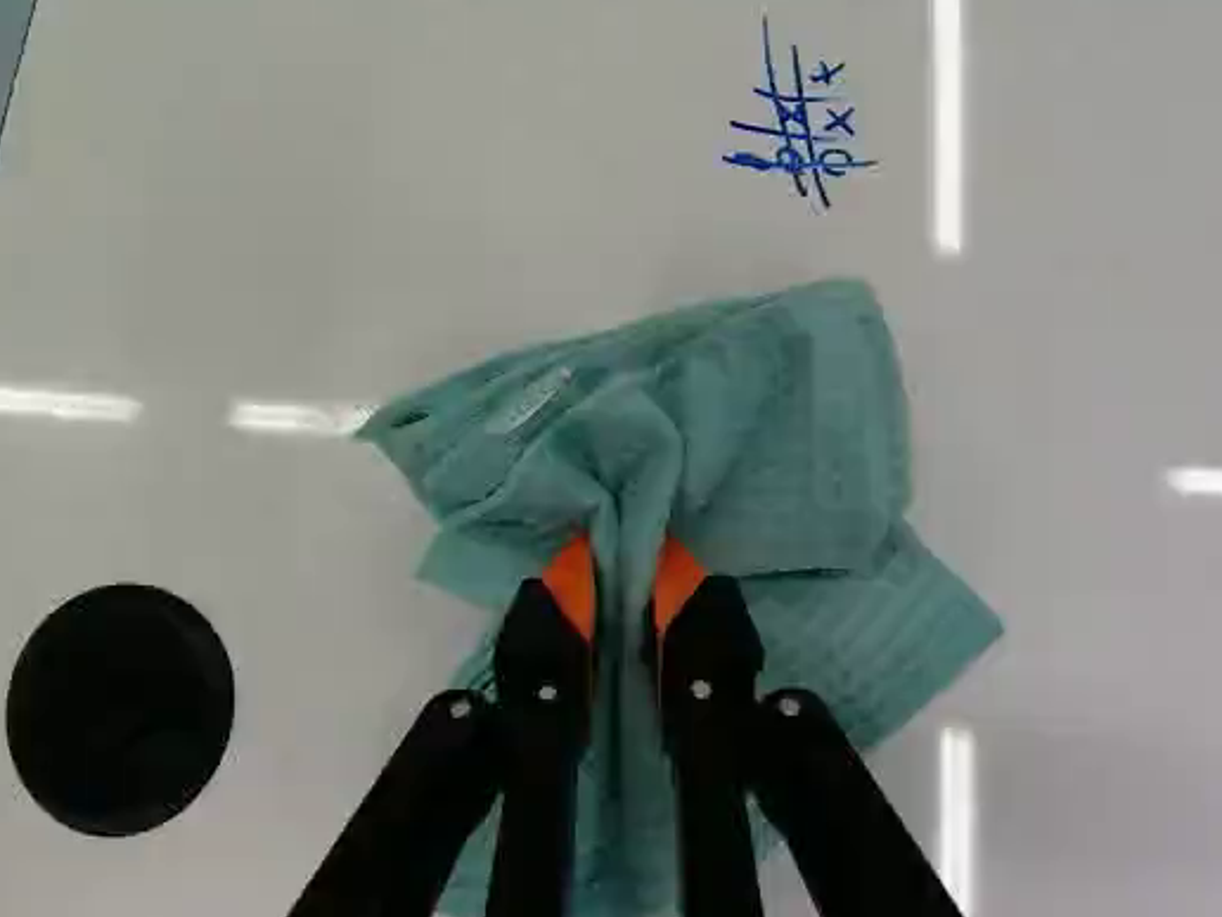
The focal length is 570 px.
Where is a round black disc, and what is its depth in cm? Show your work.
Pixel: (121, 690)
Edges: (120, 586), (120, 835)
Apparent span = 835 - 586 = 249 px
True span ~ 9.1 cm
Distance from the camera = focal length * true span / apparent span = 570 * 9.1 / 249 = 20.8 cm
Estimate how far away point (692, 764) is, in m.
0.110
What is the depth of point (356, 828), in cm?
10.0
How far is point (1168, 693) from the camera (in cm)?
20.3
